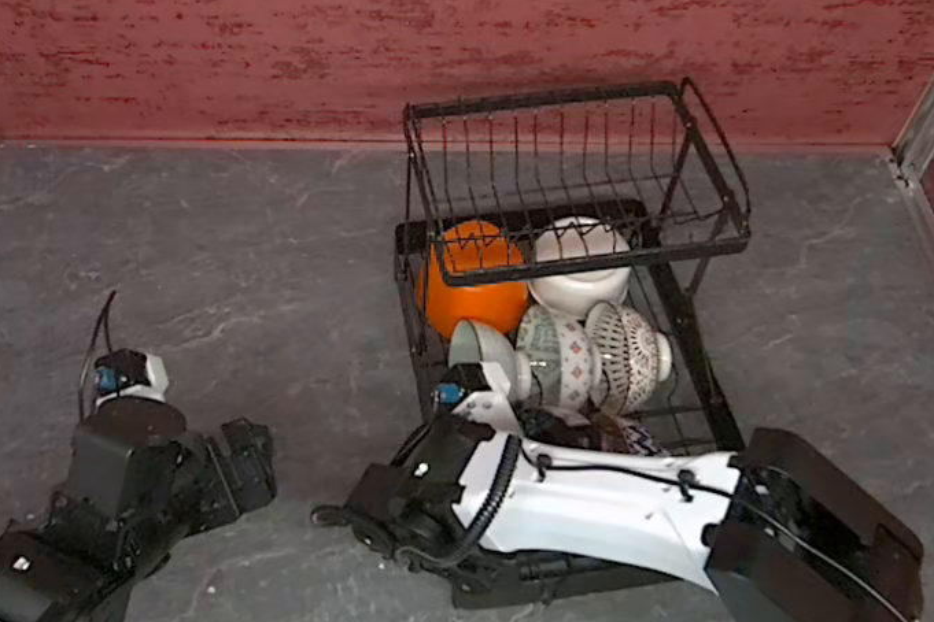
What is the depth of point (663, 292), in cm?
106.0
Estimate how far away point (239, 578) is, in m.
0.894
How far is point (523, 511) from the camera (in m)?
0.597
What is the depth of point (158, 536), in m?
0.665
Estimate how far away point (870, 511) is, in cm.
52.8
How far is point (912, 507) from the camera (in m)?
0.952
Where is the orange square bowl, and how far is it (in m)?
(504, 308), 1.006 m
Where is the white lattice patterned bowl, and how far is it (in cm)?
(628, 359), 92.0 cm
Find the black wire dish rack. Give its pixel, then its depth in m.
(504, 193), 0.929 m
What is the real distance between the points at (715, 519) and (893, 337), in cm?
67.5
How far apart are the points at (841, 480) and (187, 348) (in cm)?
69.9
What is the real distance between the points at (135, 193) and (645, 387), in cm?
63.9
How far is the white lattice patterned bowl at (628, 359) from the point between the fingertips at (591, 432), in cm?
9.7
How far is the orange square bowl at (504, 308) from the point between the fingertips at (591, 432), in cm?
18.8
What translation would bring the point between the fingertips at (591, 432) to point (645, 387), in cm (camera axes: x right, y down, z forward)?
6.4, -2.9, 7.1
